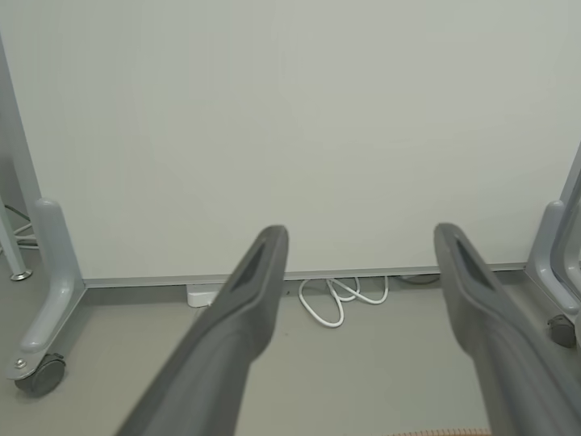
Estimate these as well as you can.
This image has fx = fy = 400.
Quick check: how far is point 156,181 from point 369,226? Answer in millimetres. 383 mm
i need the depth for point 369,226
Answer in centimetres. 76.1 cm
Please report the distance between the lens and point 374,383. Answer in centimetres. 66.6 cm
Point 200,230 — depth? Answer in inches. 29.9 in
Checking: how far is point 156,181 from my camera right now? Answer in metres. 0.710 m
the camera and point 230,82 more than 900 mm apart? no
